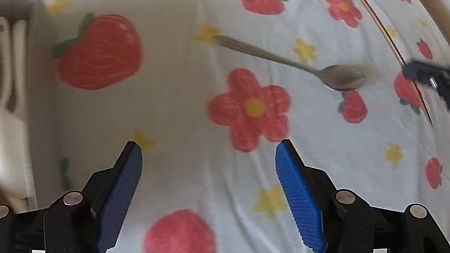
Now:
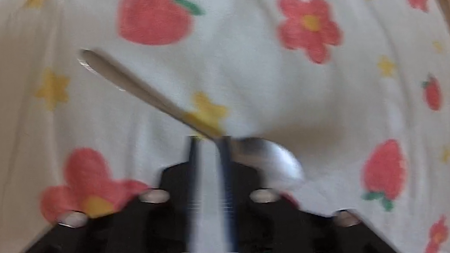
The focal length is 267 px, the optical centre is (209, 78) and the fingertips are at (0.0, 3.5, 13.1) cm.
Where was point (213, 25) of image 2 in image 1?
[295, 6]
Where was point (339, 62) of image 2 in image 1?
[365, 28]
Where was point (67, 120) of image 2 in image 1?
[224, 52]
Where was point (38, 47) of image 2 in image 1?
[192, 12]
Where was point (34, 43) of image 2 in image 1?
[188, 10]
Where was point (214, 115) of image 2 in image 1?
[309, 49]
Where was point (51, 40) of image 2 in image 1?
[200, 9]
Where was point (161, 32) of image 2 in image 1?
[269, 8]
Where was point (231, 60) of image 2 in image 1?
[308, 23]
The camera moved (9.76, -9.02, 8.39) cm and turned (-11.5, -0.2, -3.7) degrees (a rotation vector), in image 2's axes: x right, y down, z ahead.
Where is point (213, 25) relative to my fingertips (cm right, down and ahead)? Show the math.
In image 1: (295, 6)
Lens distortion: too large to triangulate
Depth by eye ≈ 16.6 cm
Right of the camera = (x - centre x) · depth / focal length = (213 - 209) · 16.6 / 267 = 0.2 cm
Down from the camera = (y - centre y) · depth / focal length = (25 - 78) · 16.6 / 267 = -3.3 cm
Offset = (right, down, depth) - fingertips = (0.2, -3.3, 16.6) - (0.0, 3.5, 13.1) = (0.2, -6.8, 3.5) cm
Between the fingers? no
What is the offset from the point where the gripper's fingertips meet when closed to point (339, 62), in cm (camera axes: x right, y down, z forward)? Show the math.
In image 1: (365, 28)
Lens distortion: too large to triangulate
Depth by eye ≈ 17.4 cm
Right of the camera ≈ 9.3 cm
Down from the camera ≈ -1.1 cm
Offset = (right, down, depth) - fingertips = (9.3, -1.1, 17.4) - (0.0, 3.5, 13.1) = (9.3, -4.6, 4.3) cm
Between the fingers? no
